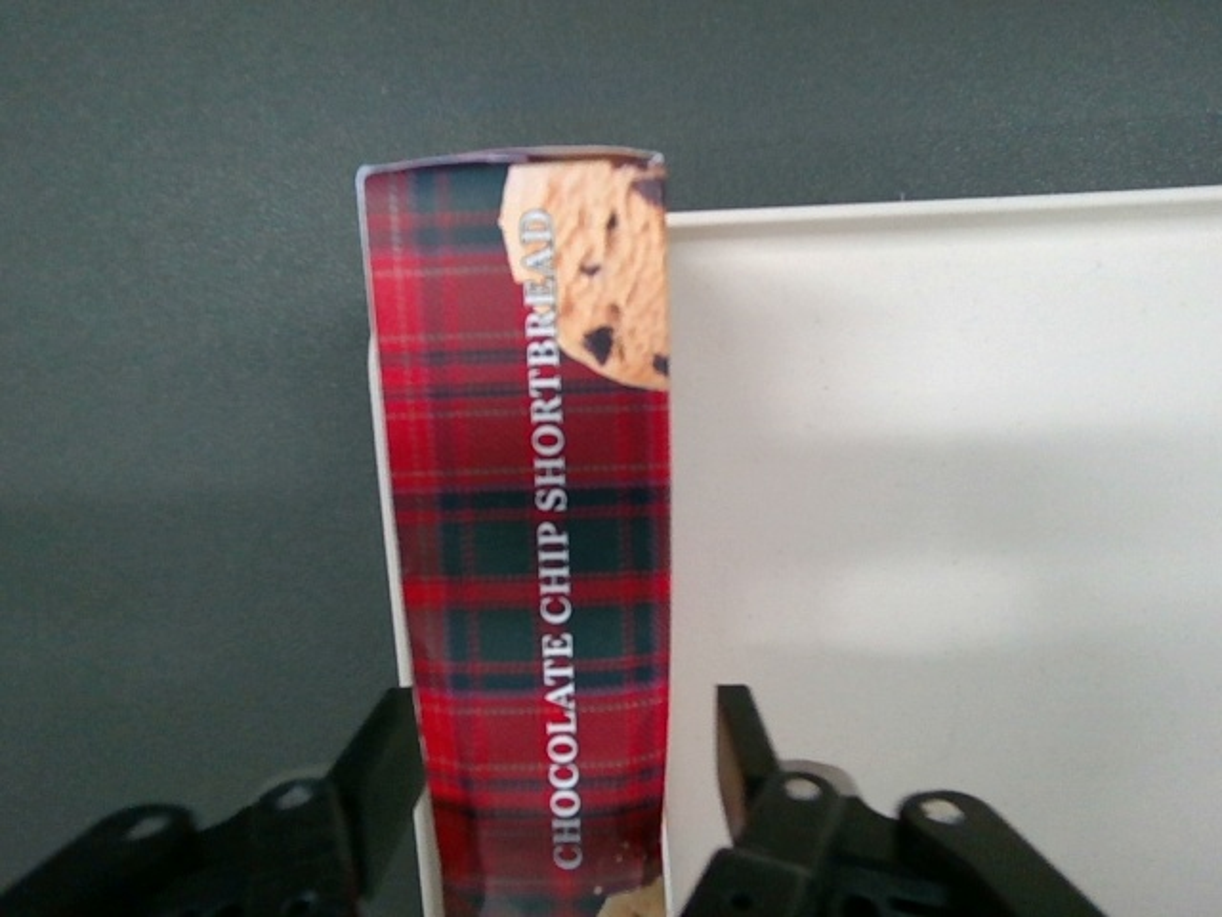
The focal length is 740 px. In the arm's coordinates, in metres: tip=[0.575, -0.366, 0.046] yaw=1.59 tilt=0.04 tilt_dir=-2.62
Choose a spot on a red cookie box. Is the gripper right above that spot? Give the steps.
Red cookie box: at (529, 533)
Spot straight below the gripper: (561, 705)
Error right in the image ~ -0.001 m
Error up in the image ~ 0.046 m
Image right, in the arm's axes = (cos(yaw), sin(yaw)) = (cos(1.59), sin(1.59)) = (-0.019, 1.000)
Image up, in the arm's axes = (-sin(yaw), cos(yaw)) = (-1.000, -0.019)
Move = error right * image right + error up * image up = -0.001 * (-0.019, 1.000) + 0.046 * (-1.000, -0.019) = (-0.046, -0.002) m
Target = tip + move = (0.575, -0.366) + (-0.046, -0.002) = (0.529, -0.368) m
Distance to move = sqrt((-0.046)**2 + (-0.002)**2) = 0.046 m
Lined up (within 0.02 m)? 0.046 >= 0.02, so no
